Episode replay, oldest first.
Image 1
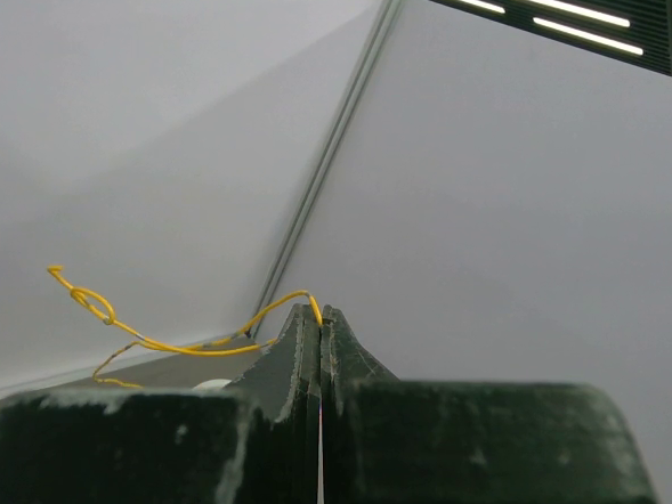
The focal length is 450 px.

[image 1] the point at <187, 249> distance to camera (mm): 938
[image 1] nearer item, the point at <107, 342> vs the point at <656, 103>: point at <656, 103>
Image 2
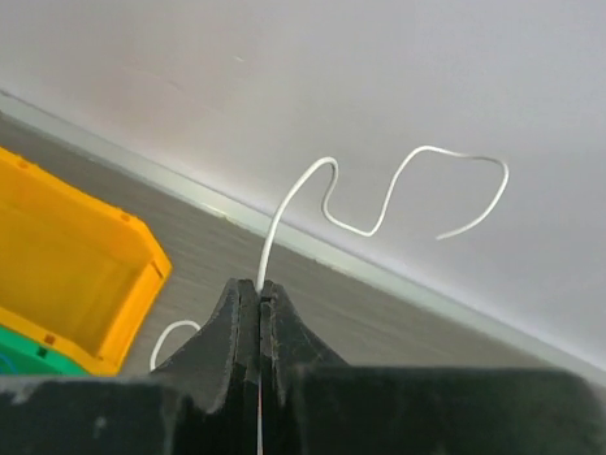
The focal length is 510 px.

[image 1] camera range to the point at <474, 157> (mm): 876
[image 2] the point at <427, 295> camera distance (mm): 633
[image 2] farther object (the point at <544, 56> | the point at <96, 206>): point at <96, 206>
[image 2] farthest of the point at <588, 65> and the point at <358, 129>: point at <358, 129>
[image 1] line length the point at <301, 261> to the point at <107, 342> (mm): 486
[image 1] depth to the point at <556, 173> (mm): 787
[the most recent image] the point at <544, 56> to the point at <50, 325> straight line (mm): 426
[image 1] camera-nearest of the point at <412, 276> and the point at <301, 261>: point at <412, 276>
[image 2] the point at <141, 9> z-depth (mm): 377
